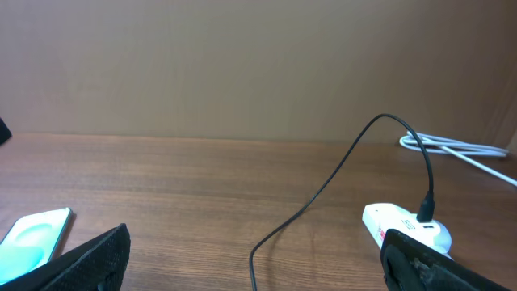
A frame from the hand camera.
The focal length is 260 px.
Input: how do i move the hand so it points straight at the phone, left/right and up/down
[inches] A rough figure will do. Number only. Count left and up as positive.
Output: 11, -7
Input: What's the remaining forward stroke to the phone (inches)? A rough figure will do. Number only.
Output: 7
